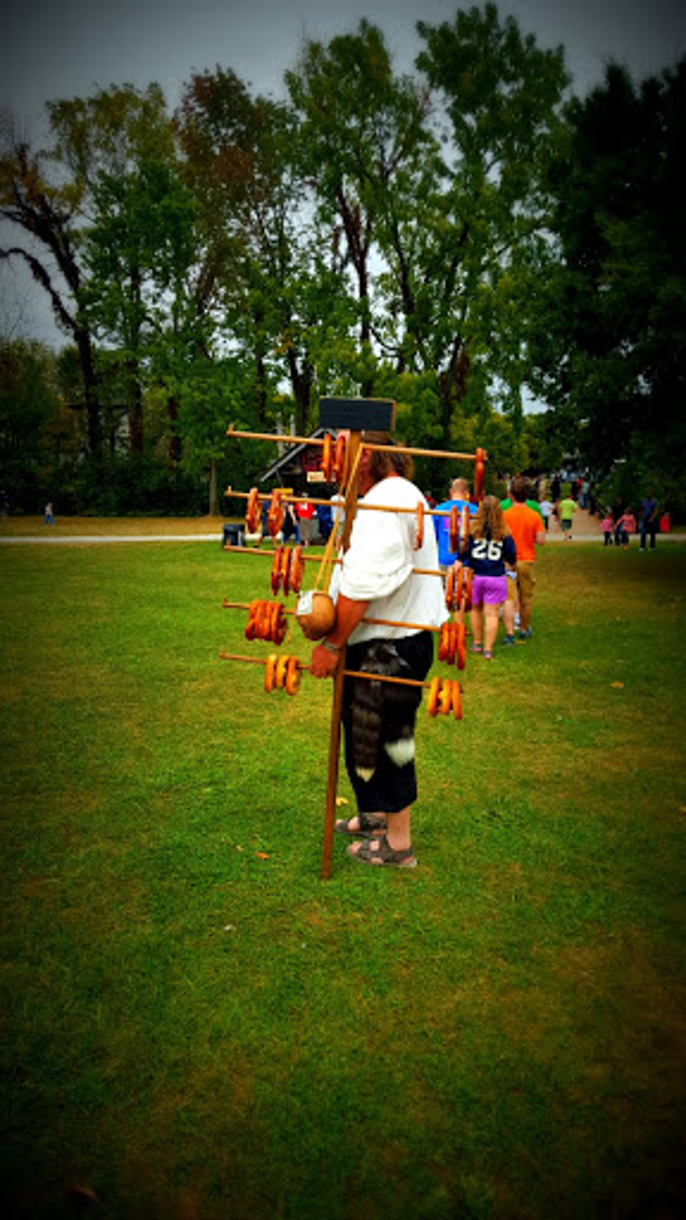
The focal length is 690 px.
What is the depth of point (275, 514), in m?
3.473
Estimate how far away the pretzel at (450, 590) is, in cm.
332.0
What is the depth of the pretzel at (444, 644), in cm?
339.4
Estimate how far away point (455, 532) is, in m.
3.340
